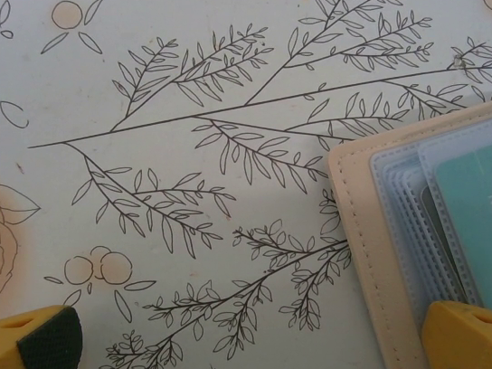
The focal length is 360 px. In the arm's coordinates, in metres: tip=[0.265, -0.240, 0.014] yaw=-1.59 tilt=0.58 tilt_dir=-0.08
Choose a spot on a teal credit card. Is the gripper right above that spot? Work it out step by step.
Teal credit card: at (487, 184)
Going straight down, the gripper lands at: (249, 316)
Offset right in the picture ≈ 0.062 m
Offset up in the picture ≈ 0.034 m
Picture right, in the arm's axes = (cos(yaw), sin(yaw)) = (cos(-1.59), sin(-1.59)) = (-0.019, -1.000)
Picture up, in the arm's axes = (-sin(yaw), cos(yaw)) = (1.000, -0.019)
Move = offset right · picture right + offset up · picture up = 0.062 · (-0.019, -1.000) + 0.034 · (1.000, -0.019) = (0.033, -0.063) m
Goal = tip + move = (0.265, -0.240) + (0.033, -0.063) = (0.298, -0.303) m
Length of the move = √(0.033² + (-0.063)²) = 0.071 m
Lined up (within 0.02 m)? 0.071 ≥ 0.02, so no
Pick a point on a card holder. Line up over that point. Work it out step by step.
Card holder: at (401, 288)
Going straight down, the gripper lands at: (249, 316)
Offset right in the picture ≈ 0.041 m
Offset up in the picture ≈ 0.007 m
Picture right, in the arm's axes = (cos(yaw), sin(yaw)) = (cos(-1.59), sin(-1.59)) = (-0.019, -1.000)
Picture up, in the arm's axes = (-sin(yaw), cos(yaw)) = (1.000, -0.019)
Move = offset right · picture right + offset up · picture up = 0.041 · (-0.019, -1.000) + 0.007 · (1.000, -0.019) = (0.006, -0.041) m
Goal = tip + move = (0.265, -0.240) + (0.006, -0.041) = (0.271, -0.281) m
Length of the move = √(0.006² + (-0.041)²) = 0.041 m
Lined up already (within 0.02 m)? 0.041 ≥ 0.02, so no
